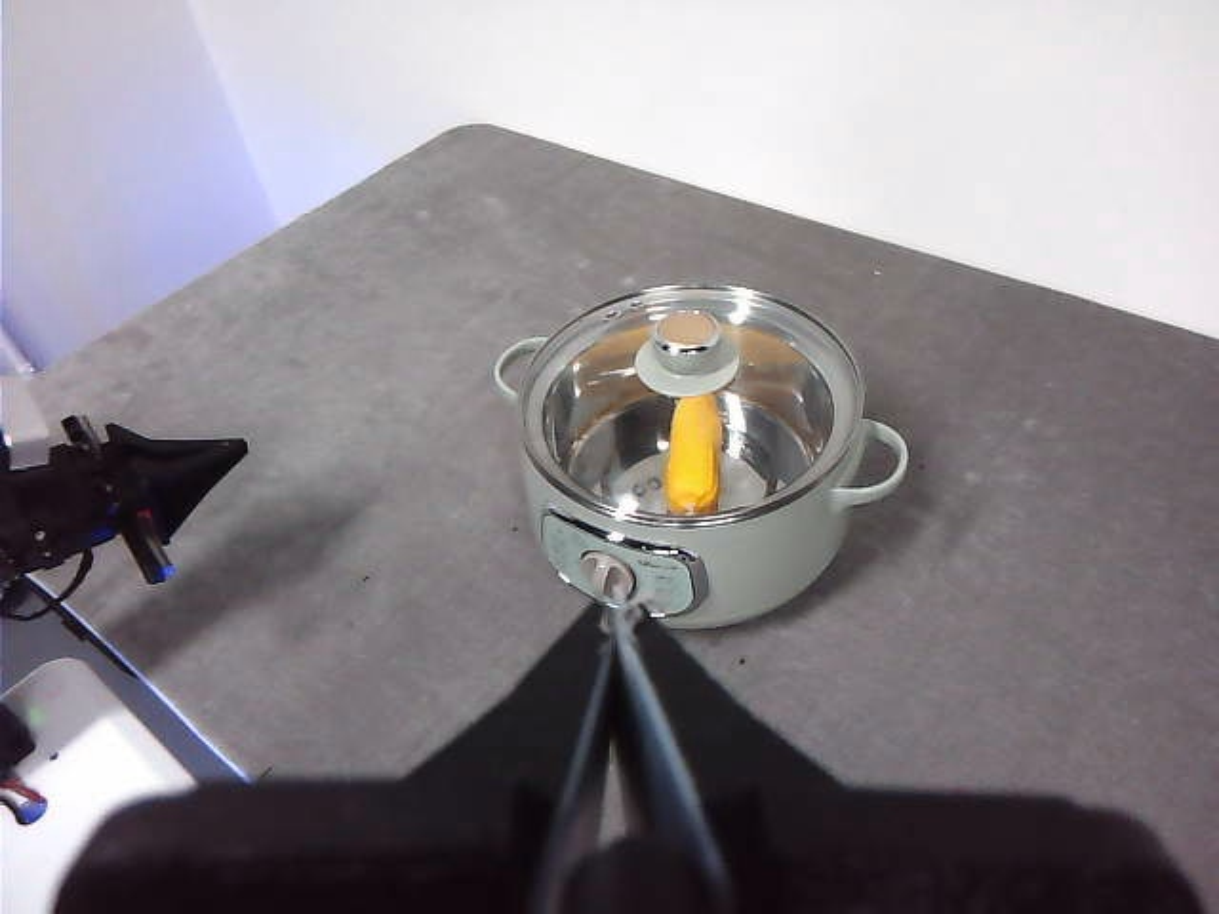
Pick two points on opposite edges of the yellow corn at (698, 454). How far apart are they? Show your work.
Real span ≈ 3.6 cm
Edges: (670, 453), (719, 455)
Apparent span = √((719 − 670)² + (455 − 453)²) = 49 px
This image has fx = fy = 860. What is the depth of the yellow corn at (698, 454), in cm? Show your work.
Distance = focal length × real span / apparent span = 860 × 3.6 / 49 = 63.2 cm
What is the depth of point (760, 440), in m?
0.680
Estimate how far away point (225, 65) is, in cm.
143.3
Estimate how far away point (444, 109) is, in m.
1.198
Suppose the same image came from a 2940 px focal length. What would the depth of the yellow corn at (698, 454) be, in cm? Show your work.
Distance = focal length × real span / apparent span = 2940 × 3.6 / 49 = 216.0 cm
